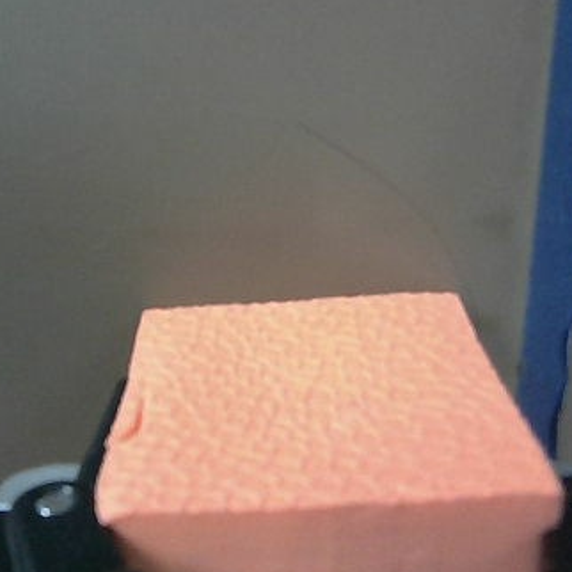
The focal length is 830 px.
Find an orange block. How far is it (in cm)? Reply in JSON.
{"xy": [327, 480], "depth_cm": 10.9}
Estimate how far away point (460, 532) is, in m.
0.108
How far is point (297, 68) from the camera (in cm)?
14.5
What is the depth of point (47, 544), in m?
0.101
